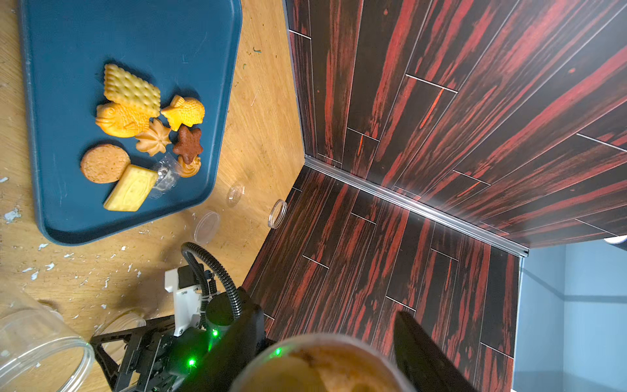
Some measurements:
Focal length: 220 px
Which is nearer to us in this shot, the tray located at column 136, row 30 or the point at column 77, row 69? point at column 77, row 69
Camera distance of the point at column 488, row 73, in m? 0.389
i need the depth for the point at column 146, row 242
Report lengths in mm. 328
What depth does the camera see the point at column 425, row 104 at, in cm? 49.7
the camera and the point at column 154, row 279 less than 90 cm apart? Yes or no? yes
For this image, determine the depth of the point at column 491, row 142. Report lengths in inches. 19.8
